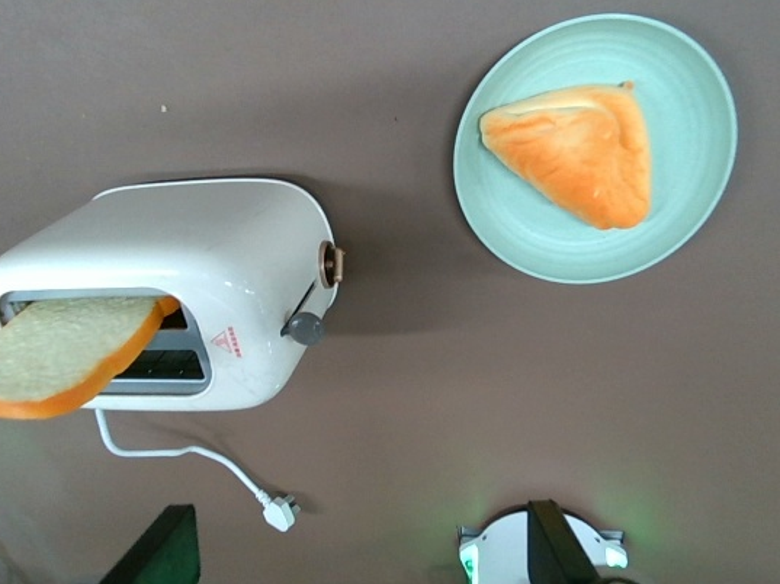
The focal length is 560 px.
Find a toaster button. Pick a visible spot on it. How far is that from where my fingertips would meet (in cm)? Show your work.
Where the fingertips would meet: at (367, 498), depth ~ 15.5 cm
Toaster button: at (305, 326), depth ~ 37.5 cm
Ahead = object depth - fingertip depth = 37.5 - 15.5 = 22.0 cm
Right of the fingertips ~ -5.5 cm
Down from the fingertips ~ -4.0 cm
Distance = sqrt(ahead**2 + right**2 + down**2) = sqrt(22.0**2 + (-5.5)**2 + (-4.0)**2) = 23.0 cm
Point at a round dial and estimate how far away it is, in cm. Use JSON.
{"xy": [330, 262], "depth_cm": 46.2}
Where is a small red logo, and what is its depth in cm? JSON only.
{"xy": [230, 342], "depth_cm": 36.8}
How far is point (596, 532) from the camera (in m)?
0.624
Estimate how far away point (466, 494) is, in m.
0.640
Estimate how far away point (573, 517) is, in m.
0.616
